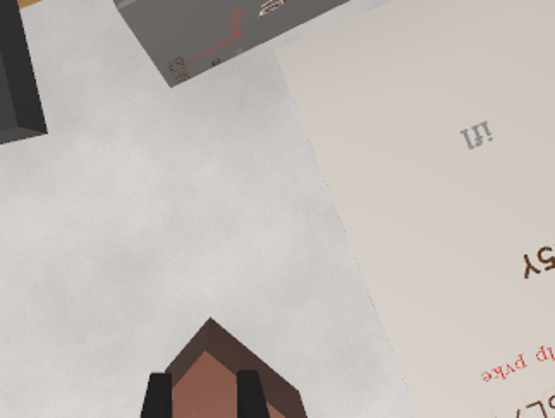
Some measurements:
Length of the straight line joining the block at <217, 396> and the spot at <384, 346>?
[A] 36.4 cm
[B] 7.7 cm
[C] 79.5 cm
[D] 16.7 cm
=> B
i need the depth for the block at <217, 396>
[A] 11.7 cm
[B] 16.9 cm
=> B
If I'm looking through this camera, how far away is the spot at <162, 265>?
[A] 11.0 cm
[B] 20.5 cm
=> B
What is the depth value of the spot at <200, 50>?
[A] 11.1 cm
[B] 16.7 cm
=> B
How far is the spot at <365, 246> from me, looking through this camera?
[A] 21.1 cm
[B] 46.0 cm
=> A
